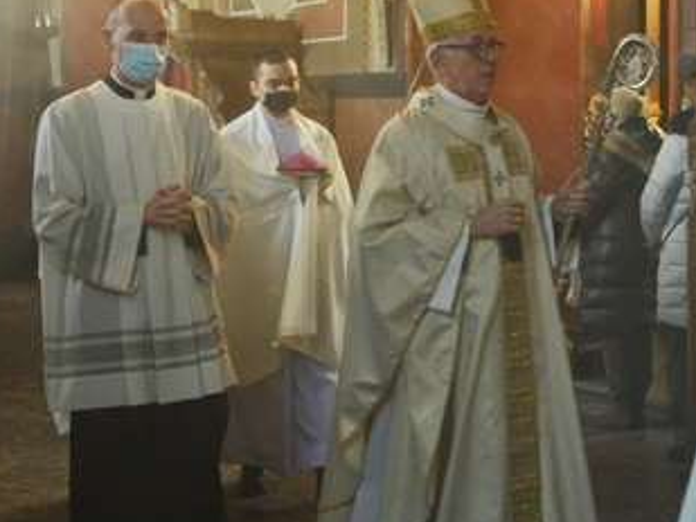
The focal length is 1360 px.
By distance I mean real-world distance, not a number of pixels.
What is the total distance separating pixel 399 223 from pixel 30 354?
554 centimetres

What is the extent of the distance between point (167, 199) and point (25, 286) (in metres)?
8.90

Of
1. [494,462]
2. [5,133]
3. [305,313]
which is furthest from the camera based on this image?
[5,133]

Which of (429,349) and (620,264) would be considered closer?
(429,349)

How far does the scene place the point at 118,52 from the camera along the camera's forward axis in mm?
4289

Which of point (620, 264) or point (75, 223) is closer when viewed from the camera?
point (75, 223)

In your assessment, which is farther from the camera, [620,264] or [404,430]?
[620,264]

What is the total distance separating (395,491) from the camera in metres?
3.74

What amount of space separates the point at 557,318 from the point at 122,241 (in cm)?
134

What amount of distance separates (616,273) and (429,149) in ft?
9.09

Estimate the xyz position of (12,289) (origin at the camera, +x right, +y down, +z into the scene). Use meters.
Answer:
(-3.03, 0.25, 12.49)

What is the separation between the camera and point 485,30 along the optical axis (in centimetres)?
382

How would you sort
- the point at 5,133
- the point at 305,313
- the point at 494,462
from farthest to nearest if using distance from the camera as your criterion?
1. the point at 5,133
2. the point at 305,313
3. the point at 494,462

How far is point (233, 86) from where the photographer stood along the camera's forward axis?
9452 millimetres

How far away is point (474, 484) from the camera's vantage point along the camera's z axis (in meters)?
3.72

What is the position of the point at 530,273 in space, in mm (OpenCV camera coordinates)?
(523, 35, 3889)

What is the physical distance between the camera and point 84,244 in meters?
4.18

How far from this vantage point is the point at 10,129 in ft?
44.9

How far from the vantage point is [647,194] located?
6042 millimetres

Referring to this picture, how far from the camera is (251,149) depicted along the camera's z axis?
570 cm

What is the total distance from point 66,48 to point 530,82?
19.5ft

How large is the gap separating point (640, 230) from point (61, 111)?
3215 millimetres

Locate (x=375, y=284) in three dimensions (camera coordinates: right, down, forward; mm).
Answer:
(77, 65, 3834)
